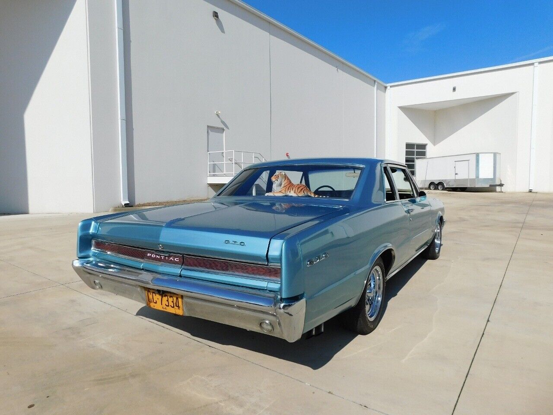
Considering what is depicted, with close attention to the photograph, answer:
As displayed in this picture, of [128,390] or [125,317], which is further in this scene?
[125,317]

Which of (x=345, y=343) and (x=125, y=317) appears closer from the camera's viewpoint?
(x=345, y=343)

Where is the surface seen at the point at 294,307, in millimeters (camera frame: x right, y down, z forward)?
(95, 528, 2061)

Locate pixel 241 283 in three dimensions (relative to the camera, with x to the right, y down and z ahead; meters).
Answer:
(-0.20, 0.44, 2.25)

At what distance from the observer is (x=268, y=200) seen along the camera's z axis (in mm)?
3488

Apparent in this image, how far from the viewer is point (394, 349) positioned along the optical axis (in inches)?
110

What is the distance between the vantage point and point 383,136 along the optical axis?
29.5m

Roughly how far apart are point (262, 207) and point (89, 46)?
39.0 ft

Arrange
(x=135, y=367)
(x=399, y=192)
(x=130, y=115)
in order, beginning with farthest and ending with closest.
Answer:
(x=130, y=115) → (x=399, y=192) → (x=135, y=367)

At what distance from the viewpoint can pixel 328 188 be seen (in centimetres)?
385

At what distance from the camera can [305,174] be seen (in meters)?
3.82

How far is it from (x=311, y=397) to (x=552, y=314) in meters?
2.59

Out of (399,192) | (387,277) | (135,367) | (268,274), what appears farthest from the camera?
(399,192)

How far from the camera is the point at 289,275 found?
6.77 feet

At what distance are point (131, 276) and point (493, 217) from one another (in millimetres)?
11015

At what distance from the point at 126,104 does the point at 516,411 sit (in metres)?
13.6

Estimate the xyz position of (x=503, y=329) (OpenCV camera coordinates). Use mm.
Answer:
(1834, 982, 3141)

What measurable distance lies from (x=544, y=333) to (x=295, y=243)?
7.71 ft

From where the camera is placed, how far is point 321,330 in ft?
8.02

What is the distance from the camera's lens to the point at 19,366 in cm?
257

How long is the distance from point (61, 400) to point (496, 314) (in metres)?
3.41

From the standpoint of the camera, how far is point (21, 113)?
14242 millimetres

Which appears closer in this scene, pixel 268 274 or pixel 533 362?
pixel 268 274
